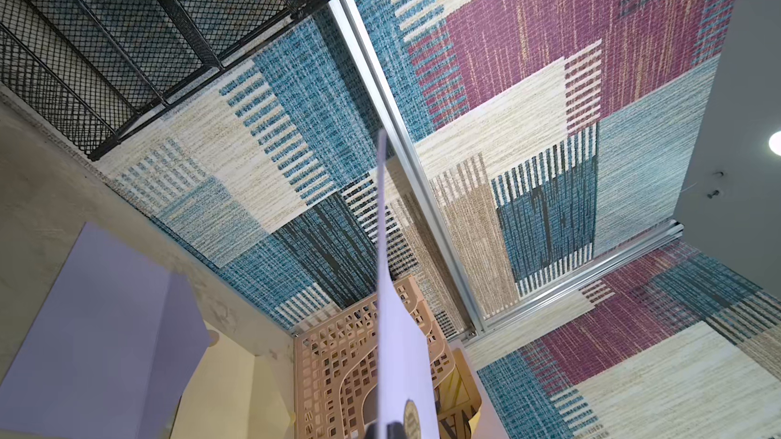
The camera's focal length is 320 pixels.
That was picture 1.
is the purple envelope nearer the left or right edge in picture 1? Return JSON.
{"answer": "left"}
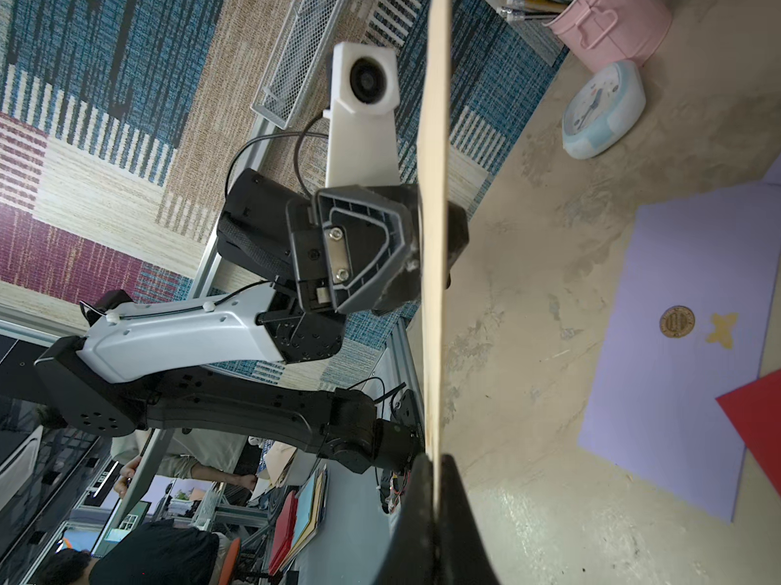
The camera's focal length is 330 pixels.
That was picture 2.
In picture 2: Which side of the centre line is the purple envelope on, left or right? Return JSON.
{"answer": "right"}
